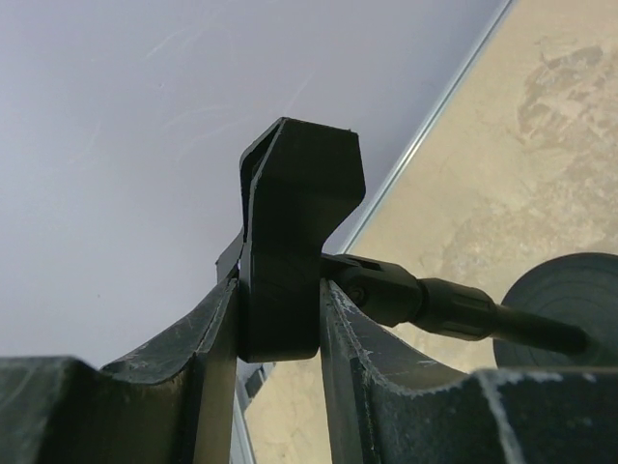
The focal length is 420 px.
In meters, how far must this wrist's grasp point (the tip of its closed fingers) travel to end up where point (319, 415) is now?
0.341

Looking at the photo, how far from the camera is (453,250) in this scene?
37.3 centimetres

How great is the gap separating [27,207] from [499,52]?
492 millimetres

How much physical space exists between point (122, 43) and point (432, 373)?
41.0cm

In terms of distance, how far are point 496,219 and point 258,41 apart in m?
0.276

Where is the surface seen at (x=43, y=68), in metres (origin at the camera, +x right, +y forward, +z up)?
(-0.240, 0.363, 0.148)

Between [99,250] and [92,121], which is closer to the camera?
[92,121]

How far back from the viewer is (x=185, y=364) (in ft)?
0.236

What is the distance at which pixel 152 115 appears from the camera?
0.414m

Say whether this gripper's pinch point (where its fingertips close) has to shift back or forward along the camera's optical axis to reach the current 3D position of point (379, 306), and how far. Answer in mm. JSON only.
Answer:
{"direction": "forward", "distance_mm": 26}

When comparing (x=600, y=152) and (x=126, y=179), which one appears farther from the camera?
(x=126, y=179)

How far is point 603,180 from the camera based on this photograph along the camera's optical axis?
0.292 m

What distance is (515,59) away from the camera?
38.4 cm

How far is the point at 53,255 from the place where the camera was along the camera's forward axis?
45.2 centimetres

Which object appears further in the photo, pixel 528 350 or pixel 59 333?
pixel 59 333

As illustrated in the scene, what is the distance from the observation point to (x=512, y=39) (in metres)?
0.394

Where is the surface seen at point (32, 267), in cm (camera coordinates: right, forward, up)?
(-31.2, 45.0, -4.0)

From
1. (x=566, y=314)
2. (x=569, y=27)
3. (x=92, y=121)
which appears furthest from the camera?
(x=92, y=121)

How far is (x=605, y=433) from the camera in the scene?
1.25 inches

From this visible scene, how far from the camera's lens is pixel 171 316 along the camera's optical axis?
544 millimetres

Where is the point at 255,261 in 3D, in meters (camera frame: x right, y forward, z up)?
(-0.017, 0.131, -0.009)

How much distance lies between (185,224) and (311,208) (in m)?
0.379

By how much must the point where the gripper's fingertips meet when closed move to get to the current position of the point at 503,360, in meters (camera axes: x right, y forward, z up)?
(0.140, 0.138, -0.057)

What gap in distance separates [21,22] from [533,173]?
1.442 feet

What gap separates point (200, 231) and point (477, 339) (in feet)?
1.189

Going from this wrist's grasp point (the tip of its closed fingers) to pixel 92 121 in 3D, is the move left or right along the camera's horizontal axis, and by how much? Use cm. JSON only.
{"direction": "left", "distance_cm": 20.2}

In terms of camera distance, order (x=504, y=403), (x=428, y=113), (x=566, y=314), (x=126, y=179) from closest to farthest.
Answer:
1. (x=504, y=403)
2. (x=566, y=314)
3. (x=126, y=179)
4. (x=428, y=113)
